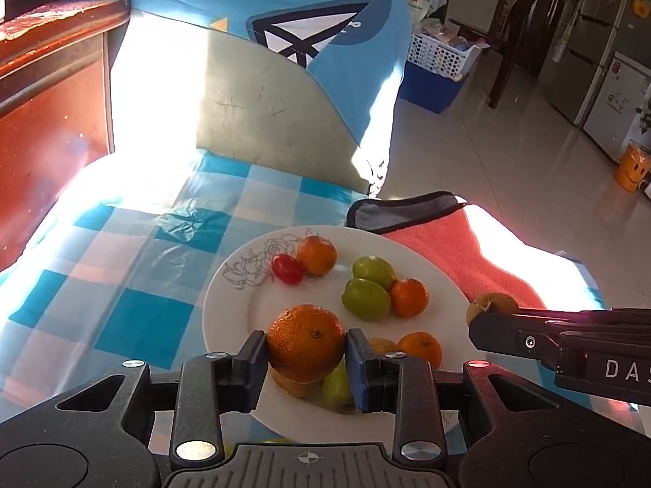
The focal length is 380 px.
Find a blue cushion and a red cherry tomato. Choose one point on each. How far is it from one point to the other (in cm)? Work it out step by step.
Blue cushion: at (257, 8), depth ≈ 30.7 cm
Red cherry tomato: at (287, 269), depth ≈ 28.4 cm
Difference across the image ≈ 24.1 cm
Depth difference = 30.7 − 28.4 = 2.3 cm
Distance = √(difference across the image² + depth difference²) = √(24.1² + 2.3²) = 24.2 cm
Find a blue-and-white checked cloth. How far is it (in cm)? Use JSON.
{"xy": [114, 302], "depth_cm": 24.9}
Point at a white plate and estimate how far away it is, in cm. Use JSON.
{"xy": [231, 328], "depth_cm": 24.3}
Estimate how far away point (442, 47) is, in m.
1.426
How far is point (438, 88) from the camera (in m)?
1.572
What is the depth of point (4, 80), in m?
0.197
